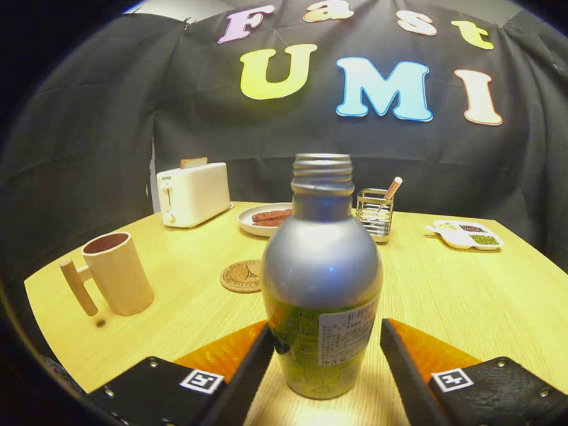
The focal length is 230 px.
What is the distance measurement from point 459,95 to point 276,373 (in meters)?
0.916

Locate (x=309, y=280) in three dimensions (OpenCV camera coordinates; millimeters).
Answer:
(9, 30, 88)

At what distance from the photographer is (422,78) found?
0.544 meters

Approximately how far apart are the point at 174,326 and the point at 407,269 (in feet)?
1.124

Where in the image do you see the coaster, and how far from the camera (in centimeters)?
(241, 276), 32.5 centimeters

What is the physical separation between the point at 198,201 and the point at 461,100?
0.890 metres

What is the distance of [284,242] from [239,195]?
0.846 meters

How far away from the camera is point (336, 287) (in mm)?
86

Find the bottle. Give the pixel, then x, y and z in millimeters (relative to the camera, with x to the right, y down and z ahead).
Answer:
(322, 280), at (15, 31, 87)

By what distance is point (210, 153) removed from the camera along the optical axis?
0.933 metres

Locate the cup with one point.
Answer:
[117, 272]

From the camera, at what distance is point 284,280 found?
93 mm

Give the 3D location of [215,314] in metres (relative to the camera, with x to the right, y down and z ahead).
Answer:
(-0.090, 0.138, 0.250)

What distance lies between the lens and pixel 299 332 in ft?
0.314

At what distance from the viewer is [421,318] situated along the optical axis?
0.199 m

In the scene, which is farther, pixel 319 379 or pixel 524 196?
pixel 524 196

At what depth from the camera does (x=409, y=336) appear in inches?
3.80

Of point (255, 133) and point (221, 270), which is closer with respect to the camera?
point (221, 270)

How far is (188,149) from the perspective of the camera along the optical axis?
0.974 m

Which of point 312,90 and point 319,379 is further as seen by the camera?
point 312,90
